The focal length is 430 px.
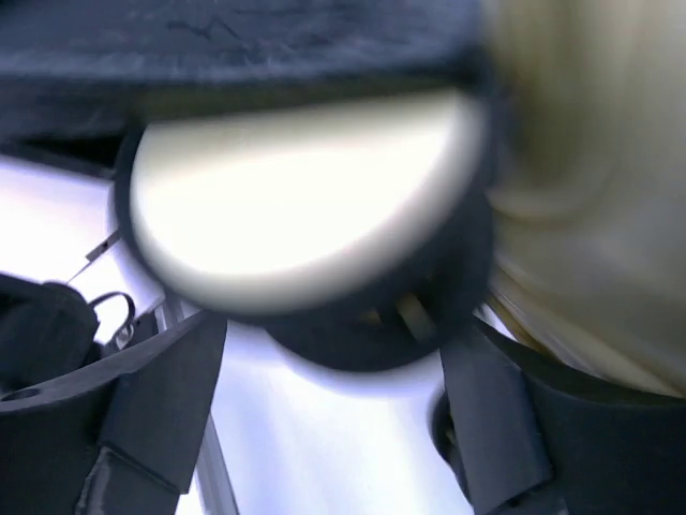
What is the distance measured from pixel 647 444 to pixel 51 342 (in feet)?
1.110

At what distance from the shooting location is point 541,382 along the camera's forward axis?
3.09 inches

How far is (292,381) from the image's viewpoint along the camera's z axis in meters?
0.293

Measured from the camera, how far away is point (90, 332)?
314 millimetres

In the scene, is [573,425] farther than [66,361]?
No

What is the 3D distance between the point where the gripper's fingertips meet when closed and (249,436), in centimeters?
17.5

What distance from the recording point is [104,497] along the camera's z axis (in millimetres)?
76

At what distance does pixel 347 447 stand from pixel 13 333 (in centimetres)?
23.0

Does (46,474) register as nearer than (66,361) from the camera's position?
Yes

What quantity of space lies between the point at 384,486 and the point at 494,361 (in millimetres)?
160

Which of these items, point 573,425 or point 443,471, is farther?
point 443,471

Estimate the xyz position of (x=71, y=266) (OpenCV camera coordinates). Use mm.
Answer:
(-375, 13, 563)

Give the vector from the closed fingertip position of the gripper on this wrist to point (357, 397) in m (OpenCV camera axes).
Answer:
(0.012, 0.069, 0.114)

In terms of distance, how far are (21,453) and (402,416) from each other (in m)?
0.210

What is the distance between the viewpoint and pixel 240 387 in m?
0.310

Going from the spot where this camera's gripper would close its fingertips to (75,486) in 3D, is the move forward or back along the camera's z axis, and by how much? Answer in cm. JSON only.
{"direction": "back", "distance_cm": 8.1}

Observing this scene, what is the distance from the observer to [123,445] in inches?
3.21

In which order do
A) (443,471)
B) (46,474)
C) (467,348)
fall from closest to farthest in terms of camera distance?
1. (46,474)
2. (467,348)
3. (443,471)

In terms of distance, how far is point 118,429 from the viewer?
80 millimetres

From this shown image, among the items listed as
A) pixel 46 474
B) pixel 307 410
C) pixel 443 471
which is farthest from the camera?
pixel 307 410

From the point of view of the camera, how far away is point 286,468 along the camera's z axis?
0.252 metres

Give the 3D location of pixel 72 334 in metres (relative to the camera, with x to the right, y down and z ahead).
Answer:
(-0.199, 0.056, 0.299)

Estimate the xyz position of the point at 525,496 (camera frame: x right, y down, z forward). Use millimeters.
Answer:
(34, 45, 78)

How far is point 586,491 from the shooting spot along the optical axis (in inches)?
2.39

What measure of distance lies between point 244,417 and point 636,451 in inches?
11.00

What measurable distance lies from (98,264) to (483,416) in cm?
60.1

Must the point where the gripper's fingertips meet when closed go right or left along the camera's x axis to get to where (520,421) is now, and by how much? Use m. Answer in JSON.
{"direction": "right", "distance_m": 0.039}
